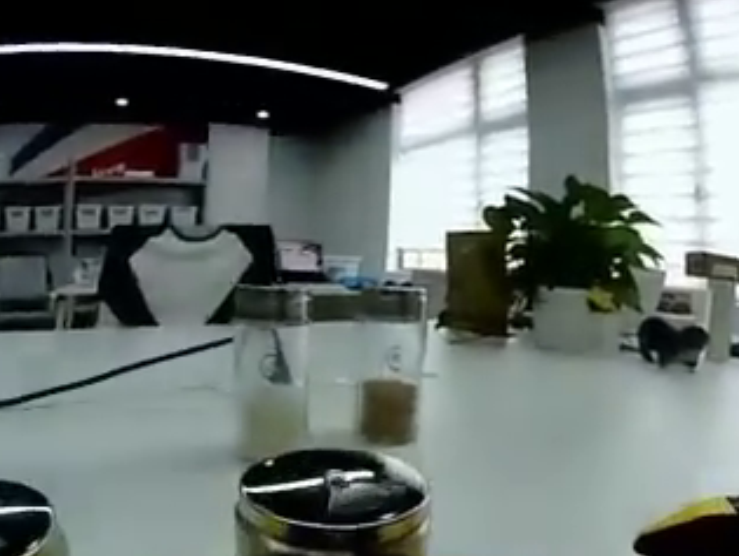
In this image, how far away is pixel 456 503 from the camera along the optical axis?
0.28m

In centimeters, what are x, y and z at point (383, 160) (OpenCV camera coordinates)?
(14.6, -116.5, 479.4)

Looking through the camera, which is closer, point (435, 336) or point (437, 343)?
point (437, 343)

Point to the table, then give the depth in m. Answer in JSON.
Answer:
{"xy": [604, 475], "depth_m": 0.319}

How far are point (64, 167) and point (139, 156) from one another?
840mm

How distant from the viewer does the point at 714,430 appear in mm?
421

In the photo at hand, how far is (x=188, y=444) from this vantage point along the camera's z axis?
1.132ft

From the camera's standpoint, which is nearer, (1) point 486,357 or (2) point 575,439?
(2) point 575,439

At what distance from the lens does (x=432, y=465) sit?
336mm

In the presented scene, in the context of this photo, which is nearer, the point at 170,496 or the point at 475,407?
the point at 170,496

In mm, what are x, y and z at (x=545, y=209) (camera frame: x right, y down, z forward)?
(379, -154, 1014)

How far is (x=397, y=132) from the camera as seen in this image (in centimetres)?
463.0

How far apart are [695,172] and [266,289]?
2.59m

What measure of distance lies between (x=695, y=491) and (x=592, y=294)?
68.3 centimetres

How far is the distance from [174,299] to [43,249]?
4166mm

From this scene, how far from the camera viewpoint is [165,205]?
488.3 cm

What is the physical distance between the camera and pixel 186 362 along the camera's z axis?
661 millimetres

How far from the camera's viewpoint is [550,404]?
52.5 cm
